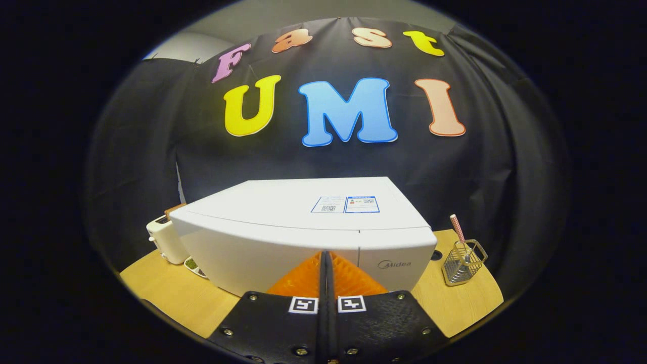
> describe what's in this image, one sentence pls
A fisheye view from a gripper facing a white Midea appliance on a light wood table, with colorful letters spelling "Fast UMI" on a black cloth backdrop.
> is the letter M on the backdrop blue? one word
Yes
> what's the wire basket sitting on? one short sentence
The wire basket is on the light wood table.
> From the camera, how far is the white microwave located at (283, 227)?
16.2 centimetres.
